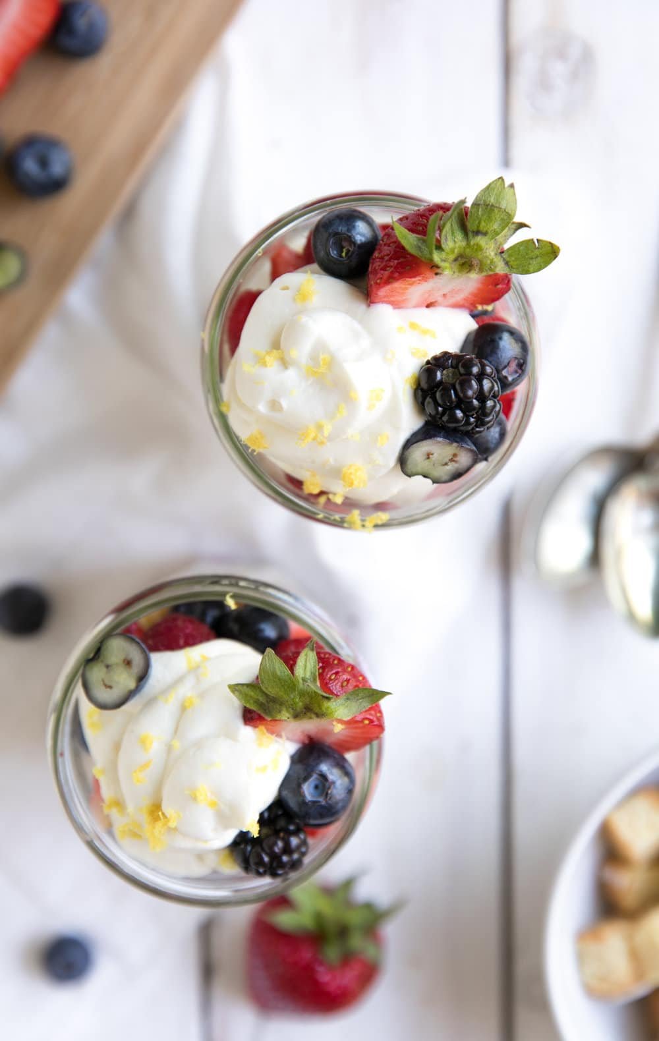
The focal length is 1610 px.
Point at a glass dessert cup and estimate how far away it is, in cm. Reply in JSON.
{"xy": [274, 473], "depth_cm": 39.2}
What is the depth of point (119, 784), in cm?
38.1
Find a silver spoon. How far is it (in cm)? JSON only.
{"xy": [579, 515], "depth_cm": 48.1}
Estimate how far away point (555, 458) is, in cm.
48.3
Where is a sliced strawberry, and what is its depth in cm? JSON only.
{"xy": [455, 254], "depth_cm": 34.8}
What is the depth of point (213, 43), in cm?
44.4
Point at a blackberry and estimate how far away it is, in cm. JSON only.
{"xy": [459, 393], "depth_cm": 34.8}
